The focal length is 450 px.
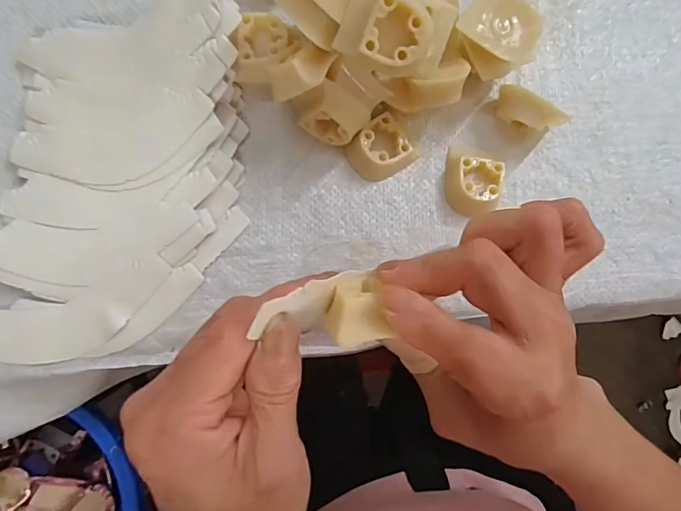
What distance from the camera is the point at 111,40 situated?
27.8 cm

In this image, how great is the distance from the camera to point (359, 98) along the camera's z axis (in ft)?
0.884

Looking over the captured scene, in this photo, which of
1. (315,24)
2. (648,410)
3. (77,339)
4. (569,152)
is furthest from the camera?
(648,410)

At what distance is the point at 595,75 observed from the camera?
0.313 meters

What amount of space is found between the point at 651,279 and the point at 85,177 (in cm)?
37.2

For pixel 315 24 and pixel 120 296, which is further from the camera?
pixel 120 296

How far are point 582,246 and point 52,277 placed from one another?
0.919 ft

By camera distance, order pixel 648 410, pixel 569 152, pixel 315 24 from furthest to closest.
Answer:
1. pixel 648 410
2. pixel 569 152
3. pixel 315 24

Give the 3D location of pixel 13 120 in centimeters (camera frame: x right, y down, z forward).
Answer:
(-19.3, -8.0, 29.1)

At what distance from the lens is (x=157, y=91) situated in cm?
27.5

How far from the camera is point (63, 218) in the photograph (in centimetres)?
27.9

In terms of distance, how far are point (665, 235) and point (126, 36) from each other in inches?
14.66

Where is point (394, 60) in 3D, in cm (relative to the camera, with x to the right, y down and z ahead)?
(2.7, -9.7, 22.6)

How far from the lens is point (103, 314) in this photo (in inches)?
10.85

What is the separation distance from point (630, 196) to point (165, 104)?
0.312 meters

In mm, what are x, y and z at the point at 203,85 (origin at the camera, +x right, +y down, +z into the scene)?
(-77, -98, 270)

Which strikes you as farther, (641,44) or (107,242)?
(641,44)

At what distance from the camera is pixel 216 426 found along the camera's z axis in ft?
0.515

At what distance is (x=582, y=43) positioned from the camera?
1.031 feet

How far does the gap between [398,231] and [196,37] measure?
16.2 centimetres

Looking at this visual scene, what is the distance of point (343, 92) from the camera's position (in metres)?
0.263

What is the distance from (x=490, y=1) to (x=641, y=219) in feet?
0.594

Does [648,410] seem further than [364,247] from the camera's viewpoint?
Yes
